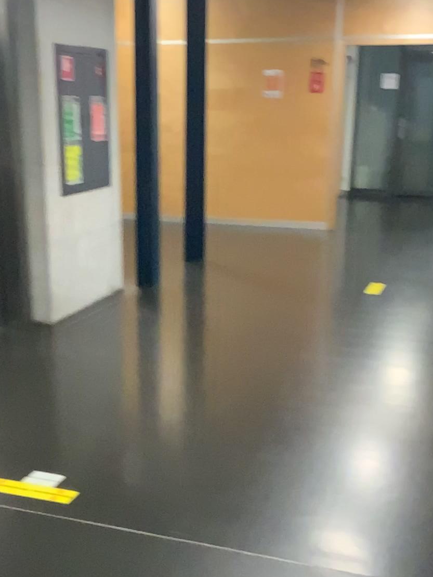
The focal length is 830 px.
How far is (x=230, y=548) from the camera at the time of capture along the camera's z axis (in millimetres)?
2801

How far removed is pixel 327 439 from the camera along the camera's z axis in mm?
3713

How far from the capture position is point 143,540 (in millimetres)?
2834

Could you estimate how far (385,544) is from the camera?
2.84 metres

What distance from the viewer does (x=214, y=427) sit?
384cm

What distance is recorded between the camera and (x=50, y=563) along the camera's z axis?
2.66m

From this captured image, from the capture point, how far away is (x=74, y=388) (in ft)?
14.2

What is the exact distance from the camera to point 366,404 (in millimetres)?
4154

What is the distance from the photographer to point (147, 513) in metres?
3.02
